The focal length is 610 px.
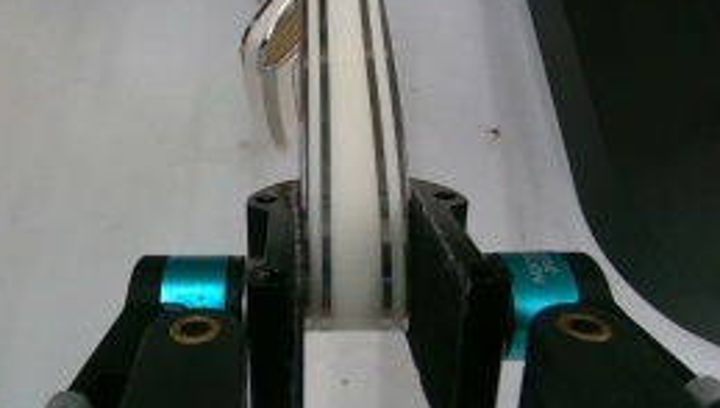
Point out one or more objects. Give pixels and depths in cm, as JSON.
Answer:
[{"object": "flat white strap", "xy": [346, 129], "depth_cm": 8.6}]

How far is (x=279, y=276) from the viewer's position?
0.245 ft

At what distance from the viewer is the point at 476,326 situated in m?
0.074

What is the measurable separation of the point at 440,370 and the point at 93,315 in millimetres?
186

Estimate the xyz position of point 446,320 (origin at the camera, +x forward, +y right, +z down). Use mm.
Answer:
(77, 11, 15)

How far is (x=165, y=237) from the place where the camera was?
0.808 ft

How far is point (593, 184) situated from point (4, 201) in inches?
10.04

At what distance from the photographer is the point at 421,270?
0.083m

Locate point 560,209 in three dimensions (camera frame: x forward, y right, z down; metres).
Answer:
(0.285, 0.089, 0.003)

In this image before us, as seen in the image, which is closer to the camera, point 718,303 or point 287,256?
point 287,256

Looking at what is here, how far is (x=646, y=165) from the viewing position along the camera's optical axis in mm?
305

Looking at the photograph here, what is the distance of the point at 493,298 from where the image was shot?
2.87 inches

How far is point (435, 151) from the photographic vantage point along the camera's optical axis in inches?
11.35

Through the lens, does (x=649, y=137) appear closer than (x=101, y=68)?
No

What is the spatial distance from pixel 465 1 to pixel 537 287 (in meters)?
0.293

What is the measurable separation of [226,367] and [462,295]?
0.029 metres

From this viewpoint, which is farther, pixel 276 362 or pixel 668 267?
pixel 668 267

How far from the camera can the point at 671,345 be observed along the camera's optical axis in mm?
262
